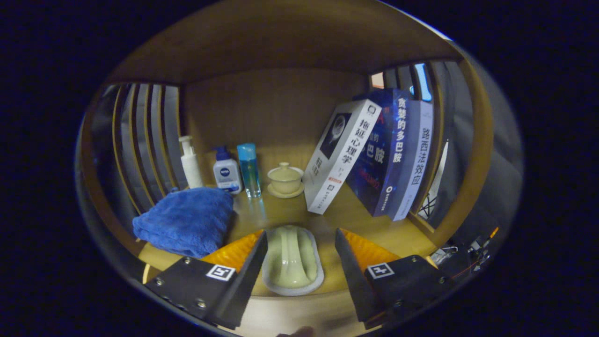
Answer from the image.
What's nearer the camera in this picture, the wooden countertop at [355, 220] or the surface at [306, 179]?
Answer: the wooden countertop at [355, 220]
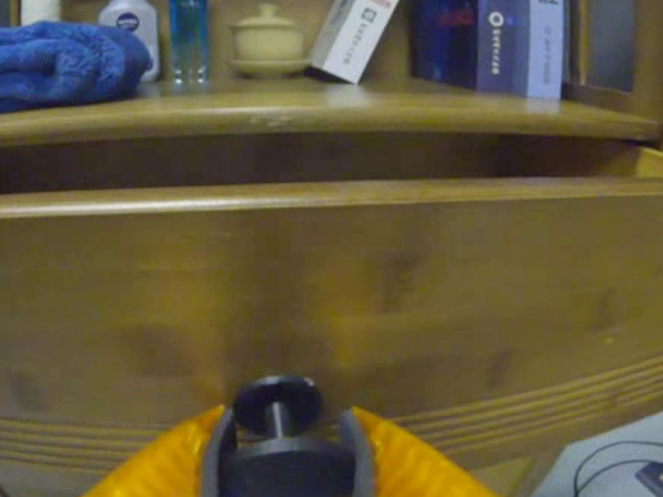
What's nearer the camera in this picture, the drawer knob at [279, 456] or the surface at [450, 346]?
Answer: the drawer knob at [279, 456]
